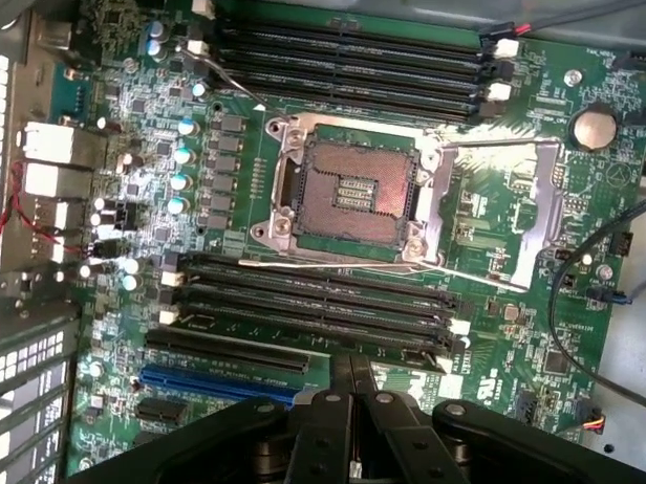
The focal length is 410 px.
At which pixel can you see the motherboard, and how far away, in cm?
(509,335), 21.9 cm

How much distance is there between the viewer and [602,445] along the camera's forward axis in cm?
22.3

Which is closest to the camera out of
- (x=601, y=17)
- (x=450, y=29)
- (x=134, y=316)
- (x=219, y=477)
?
(x=219, y=477)

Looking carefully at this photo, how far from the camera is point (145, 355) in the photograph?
0.23m

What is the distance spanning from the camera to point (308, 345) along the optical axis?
222 millimetres

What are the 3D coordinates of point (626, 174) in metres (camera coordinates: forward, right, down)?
(0.210, 0.155, -0.035)

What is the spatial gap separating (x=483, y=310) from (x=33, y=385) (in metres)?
0.23

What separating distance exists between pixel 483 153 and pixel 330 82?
0.09 metres

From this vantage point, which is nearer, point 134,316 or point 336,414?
point 336,414

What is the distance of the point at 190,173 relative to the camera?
0.22m

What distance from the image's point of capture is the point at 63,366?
22.5 centimetres

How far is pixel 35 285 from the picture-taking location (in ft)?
0.70

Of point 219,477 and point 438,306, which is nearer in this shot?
point 219,477

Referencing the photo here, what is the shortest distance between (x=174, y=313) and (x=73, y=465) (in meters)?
0.12

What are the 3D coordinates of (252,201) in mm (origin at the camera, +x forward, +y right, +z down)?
(222, -38, -22)

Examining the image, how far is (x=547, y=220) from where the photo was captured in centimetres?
15.2

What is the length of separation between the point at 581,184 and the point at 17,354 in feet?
0.94

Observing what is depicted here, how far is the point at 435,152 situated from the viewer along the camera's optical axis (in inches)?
8.30
